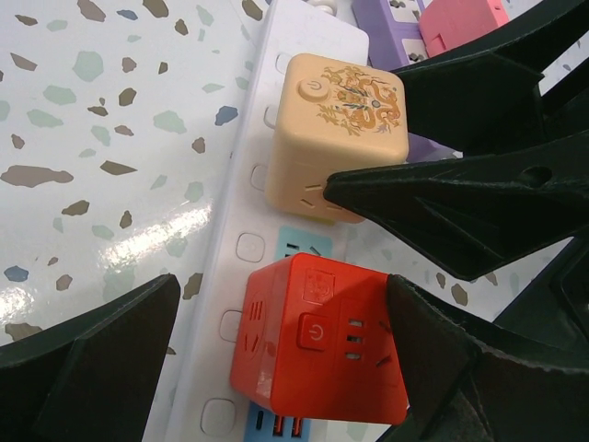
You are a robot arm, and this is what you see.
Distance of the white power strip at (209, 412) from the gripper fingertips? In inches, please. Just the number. 3.0
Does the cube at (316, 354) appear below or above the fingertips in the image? below
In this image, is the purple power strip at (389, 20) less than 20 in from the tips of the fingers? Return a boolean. true
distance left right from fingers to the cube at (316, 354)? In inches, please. right by 0.5
